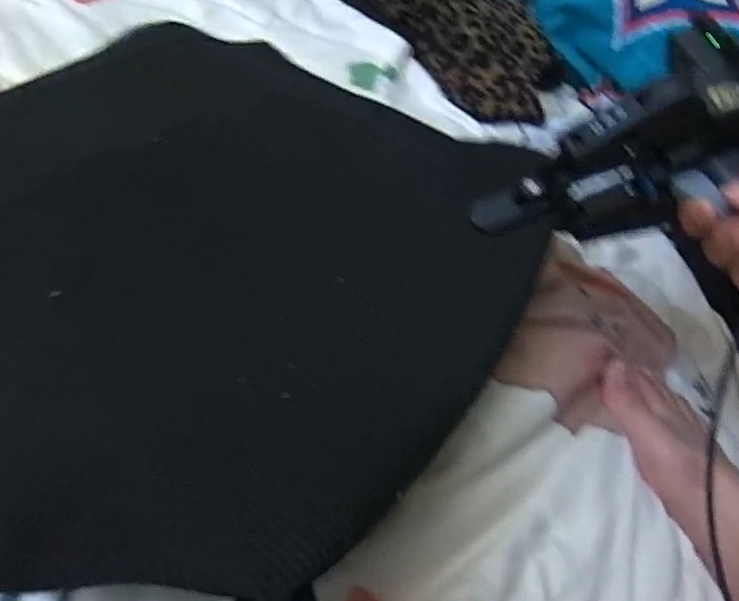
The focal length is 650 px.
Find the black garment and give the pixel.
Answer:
(170, 299)

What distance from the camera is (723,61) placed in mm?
310

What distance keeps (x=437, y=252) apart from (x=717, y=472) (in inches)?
7.74

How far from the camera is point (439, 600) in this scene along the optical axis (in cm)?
22.7

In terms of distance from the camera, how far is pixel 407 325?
0.899 feet

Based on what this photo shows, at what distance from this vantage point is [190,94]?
1.118ft

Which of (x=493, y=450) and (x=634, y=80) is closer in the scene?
(x=493, y=450)

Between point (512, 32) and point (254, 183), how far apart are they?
1.323 feet

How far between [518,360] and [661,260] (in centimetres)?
25.8

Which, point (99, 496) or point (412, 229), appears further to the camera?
point (412, 229)

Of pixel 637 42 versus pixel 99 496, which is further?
pixel 637 42

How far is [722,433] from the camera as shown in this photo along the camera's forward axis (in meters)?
0.399

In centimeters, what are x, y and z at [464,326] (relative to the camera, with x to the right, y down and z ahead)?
(4.2, 1.1, 28.6)

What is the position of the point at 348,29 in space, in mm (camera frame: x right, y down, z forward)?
(-11, -244, 550)

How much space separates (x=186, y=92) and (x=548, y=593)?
0.309 metres

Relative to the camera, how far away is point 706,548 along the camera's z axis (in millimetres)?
304

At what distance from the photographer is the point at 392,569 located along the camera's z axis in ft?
0.750

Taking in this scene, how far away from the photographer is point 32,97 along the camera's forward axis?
0.302m
